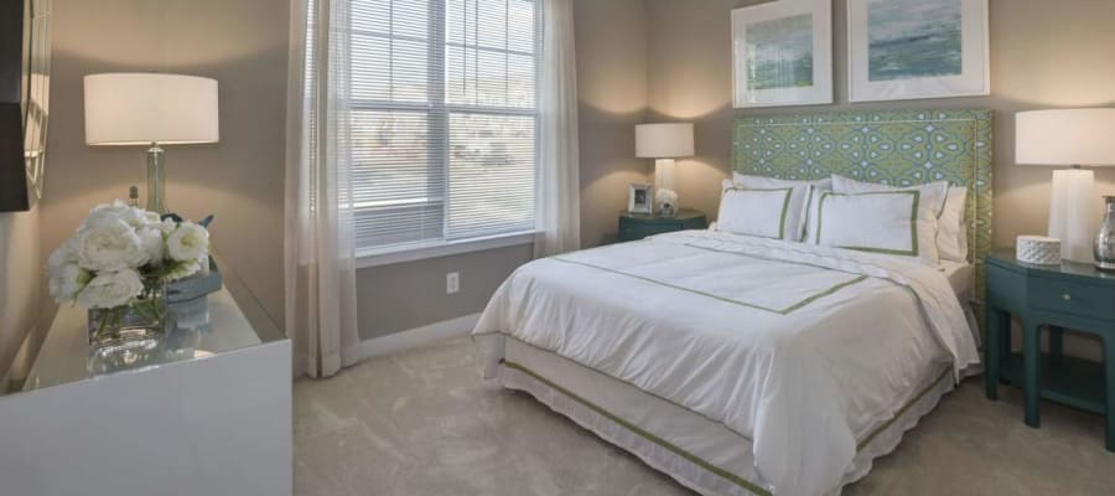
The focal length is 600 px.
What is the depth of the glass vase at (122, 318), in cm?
139.5
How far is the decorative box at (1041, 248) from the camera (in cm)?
248.8
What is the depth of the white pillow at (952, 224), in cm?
301.8
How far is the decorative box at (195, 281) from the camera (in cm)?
166.1
